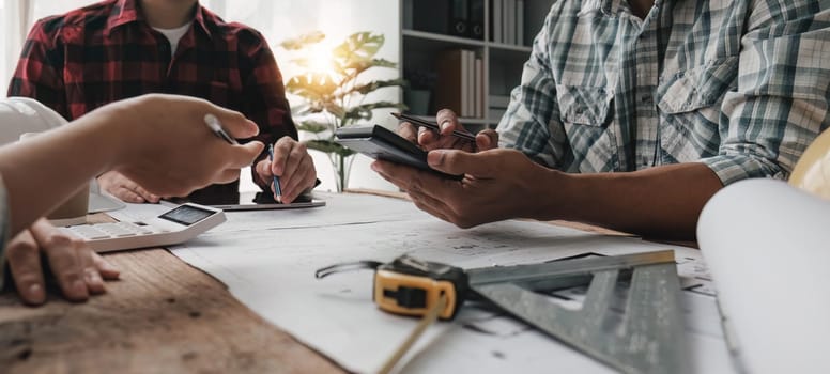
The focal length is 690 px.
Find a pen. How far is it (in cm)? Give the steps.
Location: (433, 126)
Opposite edges: (392, 113), (475, 139)
Size in the image = √((475 - 392)² + (139 - 113)²) = 87 px
True size ≈ 12.3 cm
Distance = focal length · true size / size in the image = 690 · 12.3 / 87 = 97.6 cm
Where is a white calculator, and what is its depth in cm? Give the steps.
Location: (150, 229)
Opposite edges: (62, 229), (223, 218)
Size in the image = √((223 - 62)² + (229 - 218)²) = 161 px
True size ≈ 15.6 cm
Distance = focal length · true size / size in the image = 690 · 15.6 / 161 = 66.9 cm
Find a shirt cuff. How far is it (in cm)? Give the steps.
Location: (742, 168)
Opposite edges: (700, 160), (788, 173)
Size in the image = √((788 - 700)² + (173 - 160)²) = 89 px
True size ≈ 10.4 cm
Distance = focal length · true size / size in the image = 690 · 10.4 / 89 = 80.6 cm
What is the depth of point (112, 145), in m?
0.474
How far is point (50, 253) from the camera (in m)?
0.494
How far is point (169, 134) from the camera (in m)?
0.510
